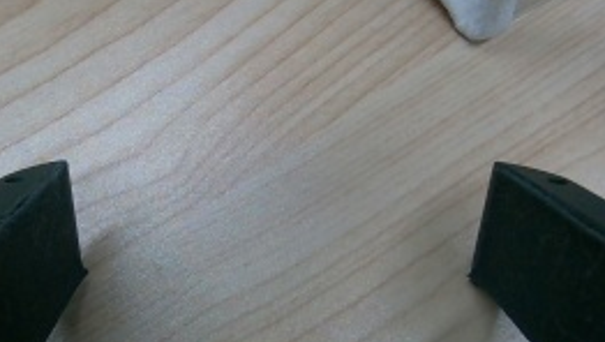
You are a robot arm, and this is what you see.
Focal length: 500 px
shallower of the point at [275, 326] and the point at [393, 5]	point at [275, 326]
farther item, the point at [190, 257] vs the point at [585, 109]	point at [585, 109]
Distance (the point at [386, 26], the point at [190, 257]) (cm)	8.2
